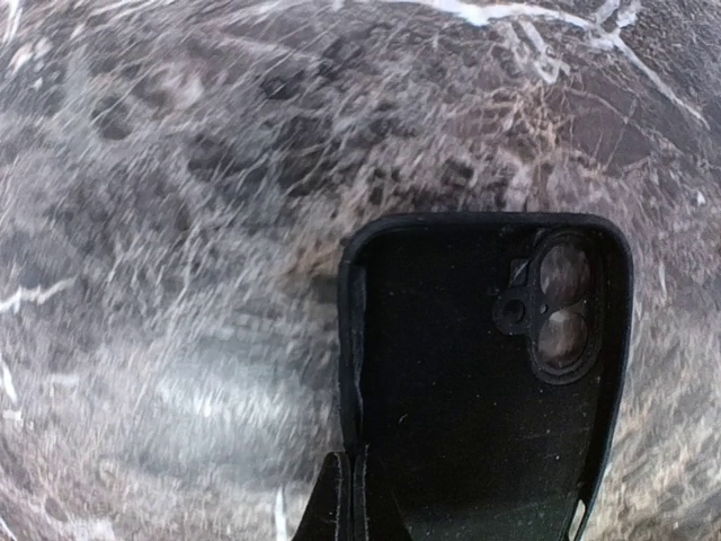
Q1. Looking at this photo, what's the depth of the spot at pixel (220, 224)?
A1. around 100 mm

Q2. What distance separates the spot at pixel (220, 224) from the spot at pixel (669, 326)?
A2. around 140 mm

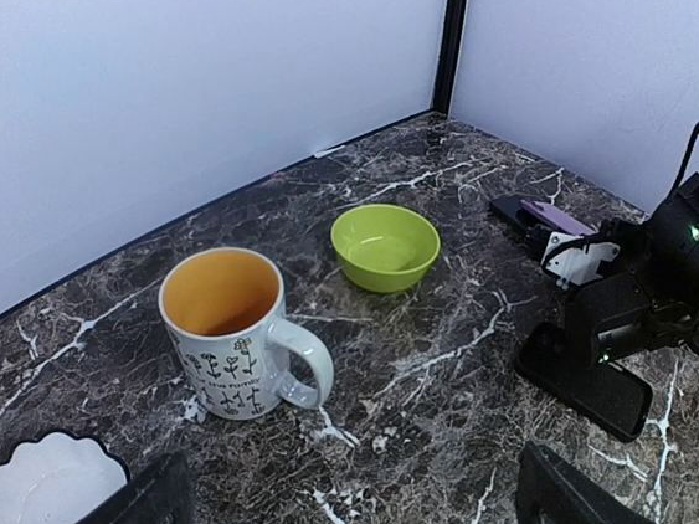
Q3. Looking at this photo, what's the depth of the spot at pixel (123, 518)?
A3. around 62 mm

Q4. What distance separates the spot at pixel (491, 19) from the spot at pixel (601, 27)?
A4. around 228 mm

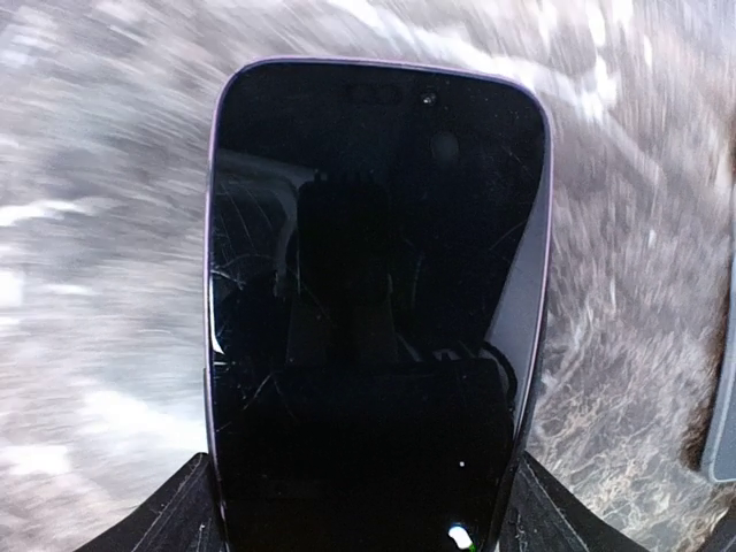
Q5. Looking at this photo, what's the depth of the spot at pixel (386, 228)?
A5. around 79 mm

Q6. What distance separates the spot at pixel (488, 137) from the spot at pixel (565, 481)?
A6. around 125 mm

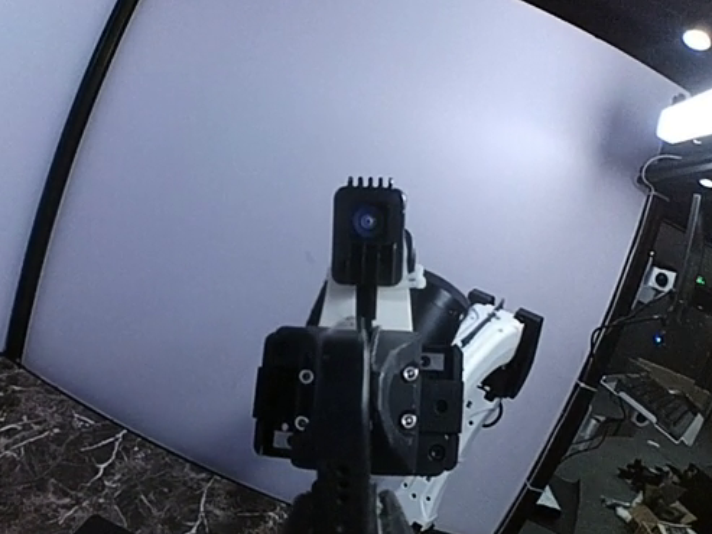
Q7. Looking at this photo, what's the depth of the spot at pixel (568, 62)?
A7. around 739 mm

Q8. What distance separates the spot at pixel (568, 62) from the spot at pixel (78, 171)?
A8. around 899 mm

